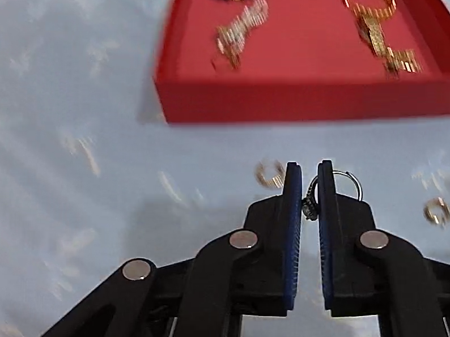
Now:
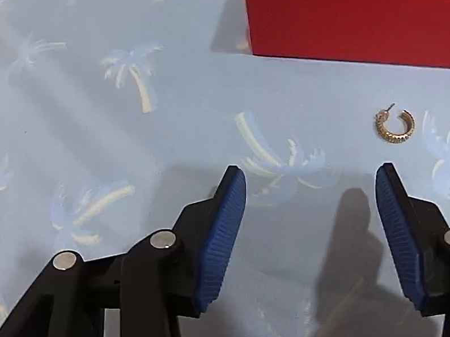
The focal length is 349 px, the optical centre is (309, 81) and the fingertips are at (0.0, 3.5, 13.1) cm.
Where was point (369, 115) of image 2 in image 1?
[252, 168]
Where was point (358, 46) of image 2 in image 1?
[246, 115]
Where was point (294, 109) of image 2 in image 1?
[200, 168]
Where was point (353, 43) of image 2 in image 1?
[242, 114]
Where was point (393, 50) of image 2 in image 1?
[270, 117]
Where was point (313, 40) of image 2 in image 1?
[209, 115]
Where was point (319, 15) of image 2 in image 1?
[210, 100]
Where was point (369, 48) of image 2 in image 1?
[255, 115]
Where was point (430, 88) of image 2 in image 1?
[303, 141]
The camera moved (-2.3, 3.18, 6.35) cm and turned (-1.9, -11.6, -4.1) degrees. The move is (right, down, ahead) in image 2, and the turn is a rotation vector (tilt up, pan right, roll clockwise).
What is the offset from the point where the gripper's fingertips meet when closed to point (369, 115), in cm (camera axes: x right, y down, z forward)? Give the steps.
In image 1: (252, 168)
Lens distortion: too large to triangulate
Depth by eye ~ 16.2 cm
Right of the camera = (x - centre x) * depth / focal length = (369 - 309) * 16.2 / 349 = 2.8 cm
Down from the camera = (y - centre y) * depth / focal length = (115 - 81) * 16.2 / 349 = 1.6 cm
From the fingertips = (right, down, depth) - fingertips = (2.8, 1.6, 16.2) - (0.0, 3.5, 13.1) = (2.8, -1.9, 3.1) cm
Between the fingers? no
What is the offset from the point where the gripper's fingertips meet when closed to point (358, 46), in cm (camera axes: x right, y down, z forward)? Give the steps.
In image 1: (246, 115)
Lens distortion: small
Without the rotation = (246, 115) rotated by (1.9, 11.6, 4.1) degrees = (316, 101)
Shift in y = 101 - 46 = 55 px
Pixels from centre = 101 - 81 = 20 px
Depth = (focal length * move down - pixels from centre * move ahead) / shift = (349 * 3.18 - 20 * 6.35) / 55 = (1109.82 - 127) / 55 = 982.82 / 55 = 17.9 cm
Right of the camera = (x - centre x) * depth / focal length = (358 - 309) * 17.9 / 349 = 2.5 cm
Down from the camera = (y - centre y) * depth / focal length = (46 - 81) * 17.9 / 349 = -1.8 cm
From the fingertips = (right, down, depth) - fingertips = (2.5, -1.8, 17.9) - (0.0, 3.5, 13.1) = (2.5, -5.3, 4.8) cm
Between the fingers? no
